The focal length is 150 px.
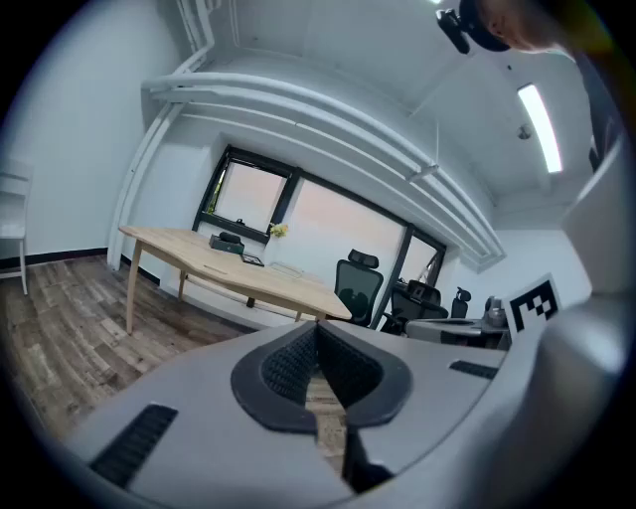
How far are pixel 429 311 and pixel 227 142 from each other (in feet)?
8.376

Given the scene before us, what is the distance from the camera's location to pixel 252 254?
1236 mm

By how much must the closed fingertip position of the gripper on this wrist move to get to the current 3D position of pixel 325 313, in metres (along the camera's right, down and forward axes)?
(0.031, 0.235, 0.555)

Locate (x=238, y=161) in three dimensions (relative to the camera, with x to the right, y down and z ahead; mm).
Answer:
(-916, -1047, 1468)

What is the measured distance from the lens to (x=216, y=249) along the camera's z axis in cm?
94.1

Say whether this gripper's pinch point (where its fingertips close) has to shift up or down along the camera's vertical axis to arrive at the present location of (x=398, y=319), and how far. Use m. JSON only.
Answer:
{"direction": "down", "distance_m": 0.508}

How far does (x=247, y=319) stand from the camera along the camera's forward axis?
133.3cm

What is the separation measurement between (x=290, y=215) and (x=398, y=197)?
1287 millimetres

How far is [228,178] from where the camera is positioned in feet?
5.136

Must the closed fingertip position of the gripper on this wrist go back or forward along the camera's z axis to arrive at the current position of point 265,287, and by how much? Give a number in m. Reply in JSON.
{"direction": "forward", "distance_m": 0.552}

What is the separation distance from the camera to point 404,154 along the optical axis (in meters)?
1.049

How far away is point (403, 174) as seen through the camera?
4.234 feet

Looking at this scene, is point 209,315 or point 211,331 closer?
point 211,331

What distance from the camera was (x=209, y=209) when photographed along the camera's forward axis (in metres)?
1.534

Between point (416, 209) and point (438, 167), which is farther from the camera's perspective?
point (416, 209)

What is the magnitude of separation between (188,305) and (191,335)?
1.409 ft

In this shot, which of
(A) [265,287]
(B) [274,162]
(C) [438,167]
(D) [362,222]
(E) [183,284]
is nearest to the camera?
(A) [265,287]

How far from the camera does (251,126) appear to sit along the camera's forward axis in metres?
1.216

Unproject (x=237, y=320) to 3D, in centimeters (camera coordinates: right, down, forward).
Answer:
(-79.7, 68.9, 131.5)

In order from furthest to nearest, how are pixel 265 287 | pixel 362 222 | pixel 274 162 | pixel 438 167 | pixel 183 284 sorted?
pixel 362 222 → pixel 274 162 → pixel 183 284 → pixel 438 167 → pixel 265 287

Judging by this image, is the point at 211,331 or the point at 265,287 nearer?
the point at 265,287

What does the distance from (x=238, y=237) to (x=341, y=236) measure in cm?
116.5

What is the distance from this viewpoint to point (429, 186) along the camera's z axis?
1.267 metres

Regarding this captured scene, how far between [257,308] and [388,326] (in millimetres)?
1370

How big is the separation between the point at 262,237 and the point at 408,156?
64.16 inches

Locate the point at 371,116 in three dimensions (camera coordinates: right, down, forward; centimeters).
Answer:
(41.2, -103.0, 87.7)

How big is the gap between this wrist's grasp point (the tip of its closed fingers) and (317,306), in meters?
0.599
